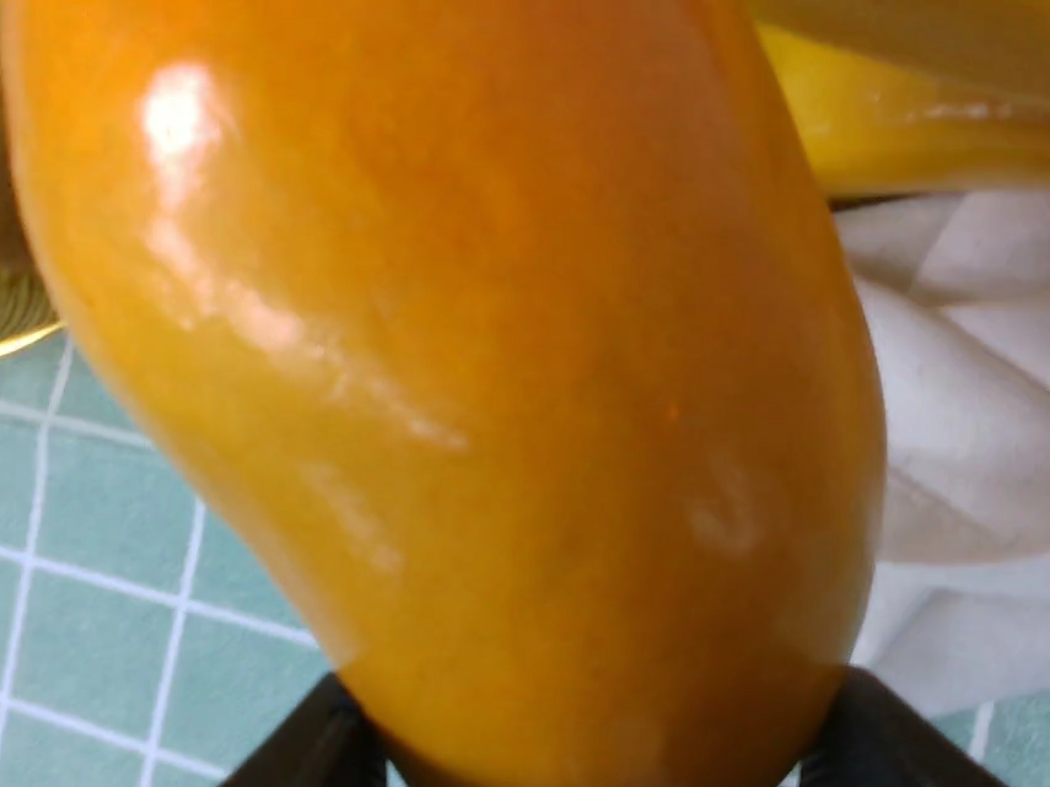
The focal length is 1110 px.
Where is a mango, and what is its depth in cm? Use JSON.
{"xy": [457, 405], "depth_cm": 7.4}
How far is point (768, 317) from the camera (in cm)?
7.9
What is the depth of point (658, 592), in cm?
8.2
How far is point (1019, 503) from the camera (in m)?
0.188
